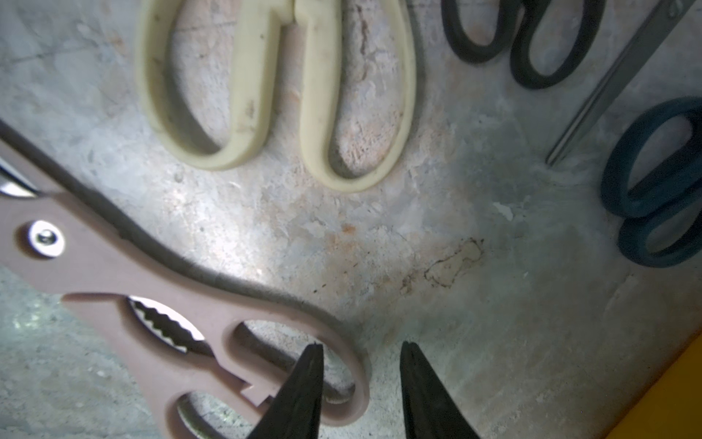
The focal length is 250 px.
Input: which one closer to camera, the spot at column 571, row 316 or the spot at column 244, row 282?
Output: spot at column 244, row 282
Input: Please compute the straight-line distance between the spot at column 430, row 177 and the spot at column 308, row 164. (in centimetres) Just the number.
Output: 4.8
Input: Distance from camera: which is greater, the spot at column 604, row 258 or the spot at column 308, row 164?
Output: spot at column 604, row 258
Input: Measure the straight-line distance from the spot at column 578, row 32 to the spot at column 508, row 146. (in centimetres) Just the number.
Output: 4.6
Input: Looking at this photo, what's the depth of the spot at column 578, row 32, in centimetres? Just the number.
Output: 9.5
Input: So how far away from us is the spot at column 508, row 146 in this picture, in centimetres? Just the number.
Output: 10.2
